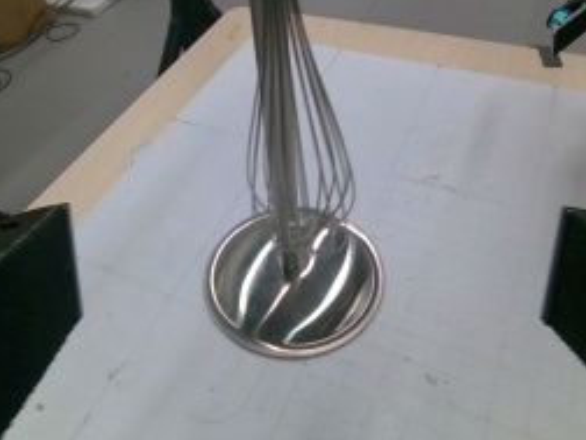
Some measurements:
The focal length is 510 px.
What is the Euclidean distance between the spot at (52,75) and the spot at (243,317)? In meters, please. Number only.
1.743
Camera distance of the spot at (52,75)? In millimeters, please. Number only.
1788
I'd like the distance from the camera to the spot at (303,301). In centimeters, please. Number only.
40.0
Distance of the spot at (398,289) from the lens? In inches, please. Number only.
16.2
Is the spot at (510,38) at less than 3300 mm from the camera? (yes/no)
Yes.
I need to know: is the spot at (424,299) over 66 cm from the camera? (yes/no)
No.
